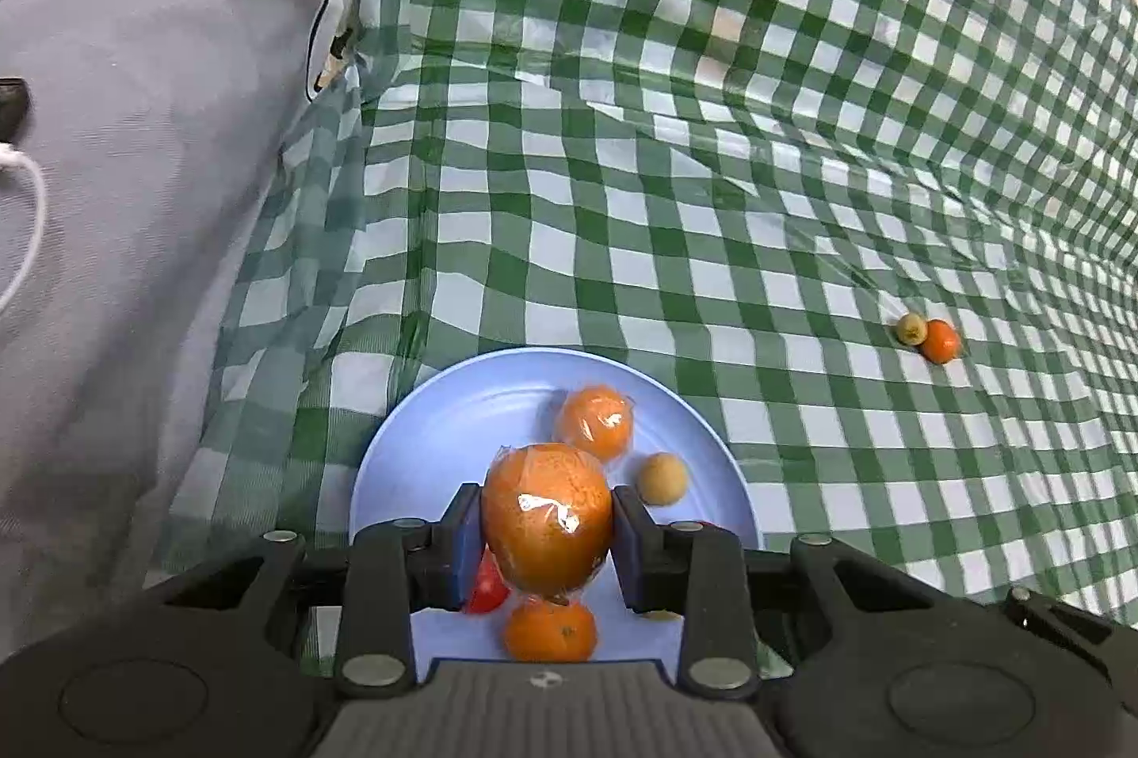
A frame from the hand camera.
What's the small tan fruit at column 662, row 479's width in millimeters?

The estimated width of the small tan fruit at column 662, row 479 is 28 millimetres.

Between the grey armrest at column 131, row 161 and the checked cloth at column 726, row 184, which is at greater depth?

Of the grey armrest at column 131, row 161 and the checked cloth at column 726, row 184, the camera is farther from the checked cloth.

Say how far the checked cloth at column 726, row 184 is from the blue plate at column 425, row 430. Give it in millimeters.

The direct distance between the checked cloth at column 726, row 184 and the blue plate at column 425, row 430 works out to 326 millimetres.

